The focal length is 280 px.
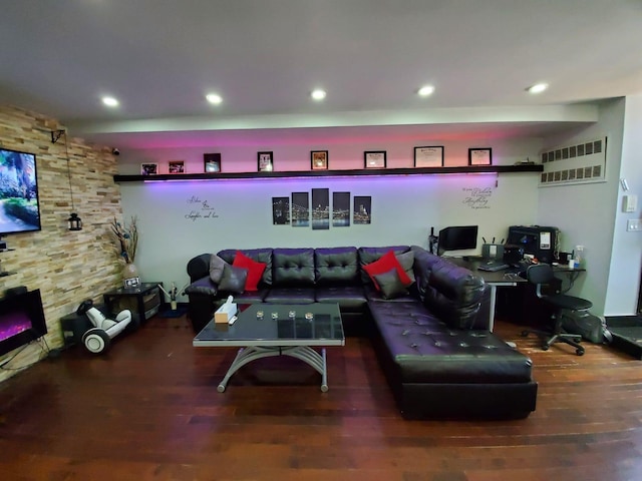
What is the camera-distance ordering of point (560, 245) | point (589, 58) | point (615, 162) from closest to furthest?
point (589, 58) < point (615, 162) < point (560, 245)

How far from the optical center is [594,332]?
3.02 meters

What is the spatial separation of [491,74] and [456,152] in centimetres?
179

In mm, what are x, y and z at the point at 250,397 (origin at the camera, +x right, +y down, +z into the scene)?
(-569, 1263, 2234)

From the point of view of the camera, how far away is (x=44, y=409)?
2148mm

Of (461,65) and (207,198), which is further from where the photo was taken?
(207,198)

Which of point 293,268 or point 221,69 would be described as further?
point 293,268

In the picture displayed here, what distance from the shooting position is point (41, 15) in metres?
1.49

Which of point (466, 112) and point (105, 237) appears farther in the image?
point (105, 237)

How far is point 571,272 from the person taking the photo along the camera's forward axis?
132 inches

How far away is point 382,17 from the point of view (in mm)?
1562

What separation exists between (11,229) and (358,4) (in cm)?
343

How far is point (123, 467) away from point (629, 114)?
5236 mm

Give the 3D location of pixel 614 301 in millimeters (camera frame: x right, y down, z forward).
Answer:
(3295, 682, 3119)

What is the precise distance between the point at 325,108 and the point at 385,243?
2.12 m

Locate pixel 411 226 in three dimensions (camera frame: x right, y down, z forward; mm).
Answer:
(1358, -203, 4156)

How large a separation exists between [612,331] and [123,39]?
16.7ft

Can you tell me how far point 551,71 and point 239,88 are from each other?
259 centimetres

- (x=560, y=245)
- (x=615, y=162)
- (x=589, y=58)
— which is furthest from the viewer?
(x=560, y=245)

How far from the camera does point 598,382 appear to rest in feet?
7.77

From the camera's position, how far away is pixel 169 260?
4.27 metres

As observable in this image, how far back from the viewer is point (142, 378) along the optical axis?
99.0 inches

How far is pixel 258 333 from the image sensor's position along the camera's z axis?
2.33 m
